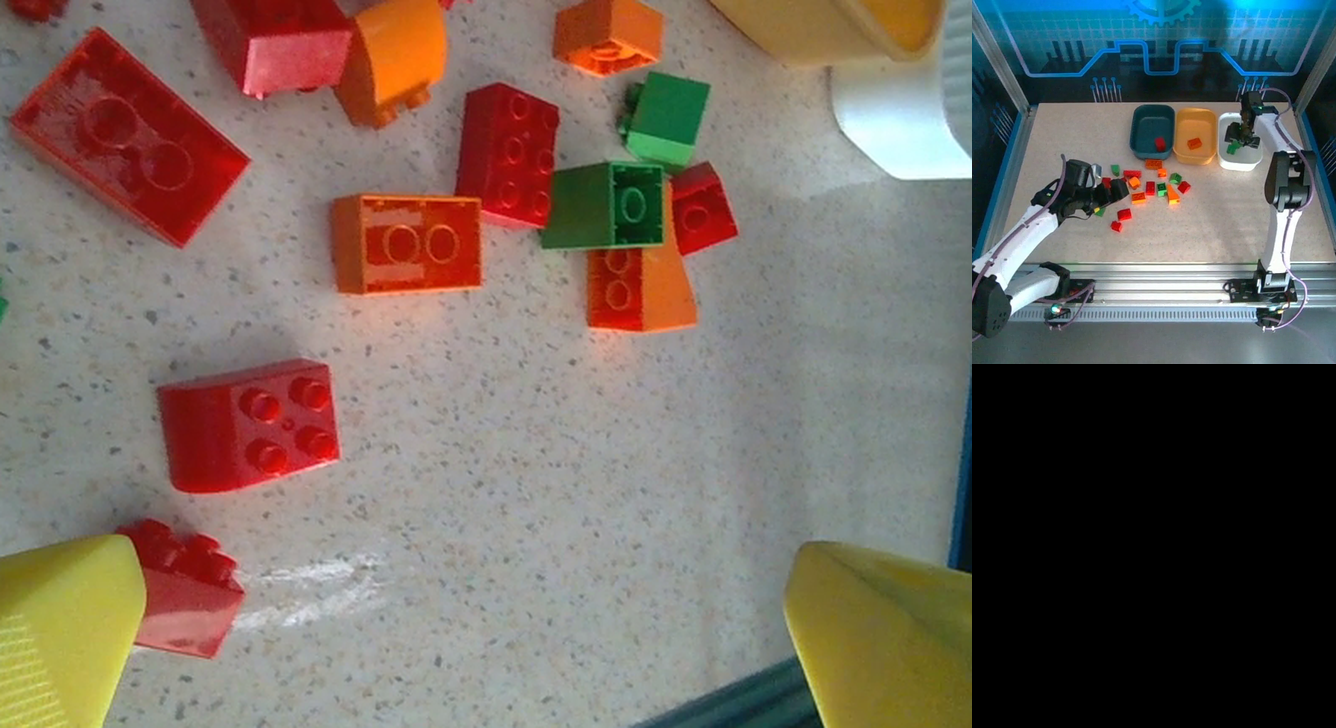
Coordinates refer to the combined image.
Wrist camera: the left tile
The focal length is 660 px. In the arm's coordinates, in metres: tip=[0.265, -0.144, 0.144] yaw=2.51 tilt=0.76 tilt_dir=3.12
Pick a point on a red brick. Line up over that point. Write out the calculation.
Red brick: pixel (186, 591)
Spot straight below the gripper: (211, 430)
Gap right in the picture ~ -0.011 m
Gap up in the picture ~ -0.040 m
Picture right, in the arm's axes = (cos(yaw), sin(yaw)) = (cos(2.51), sin(2.51)) = (-0.807, 0.590)
Picture up, in the arm's axes = (-sin(yaw), cos(yaw)) = (-0.590, -0.807)
Move = gap right * picture right + gap up * picture up = -0.011 * (-0.807, 0.590) + (-0.040) * (-0.590, -0.807) = (0.032, 0.026) m
New position = tip + move = (0.265, -0.144) + (0.032, 0.026) = (0.297, -0.118) m
Length of the move = sqrt(0.032**2 + 0.026**2) = 0.041 m
Lined up before the move (within 0.02 m)? 0.041 >= 0.02, so no
